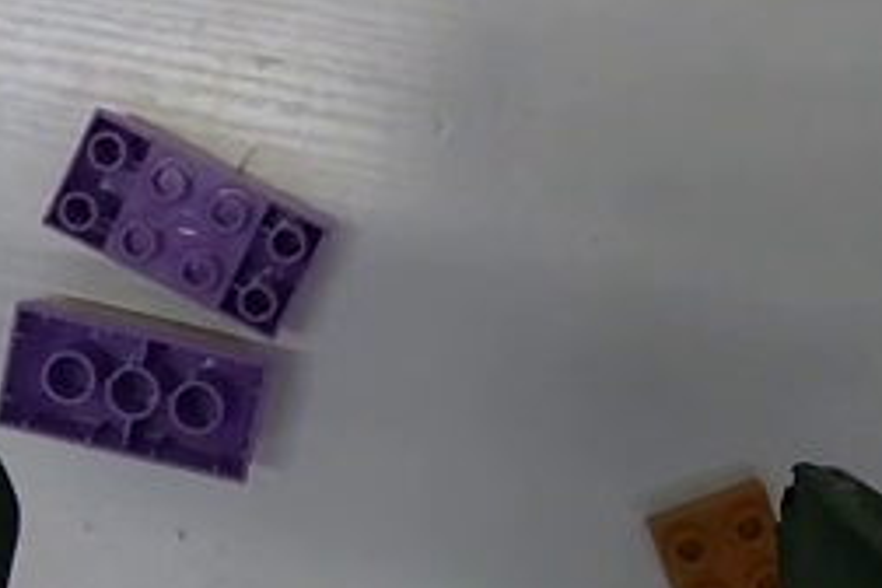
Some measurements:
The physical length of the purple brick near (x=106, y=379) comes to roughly 6.3 centimeters.
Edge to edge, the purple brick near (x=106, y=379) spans 3.4 centimeters.
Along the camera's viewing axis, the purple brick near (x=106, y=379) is 34.1 centimeters out.
